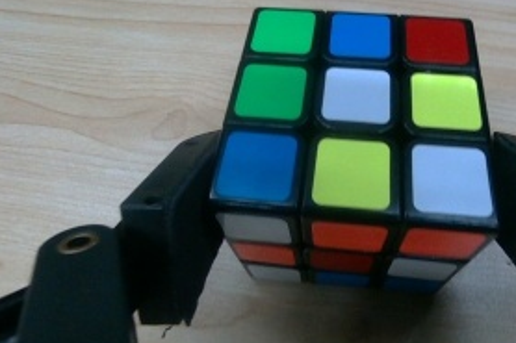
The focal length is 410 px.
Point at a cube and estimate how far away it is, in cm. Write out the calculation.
Pixel: (355, 104)
Endpoints: (221, 140), (488, 159)
Size in pixels = √((488 − 221)² + (159 − 140)²) = 268 px
Physical size ≈ 5.0 cm
Depth = focal length × physical size / size in pixels = 410 × 5.0 / 268 = 7.6 cm
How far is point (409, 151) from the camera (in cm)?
7.5
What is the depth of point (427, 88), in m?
0.082
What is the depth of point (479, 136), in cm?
7.6
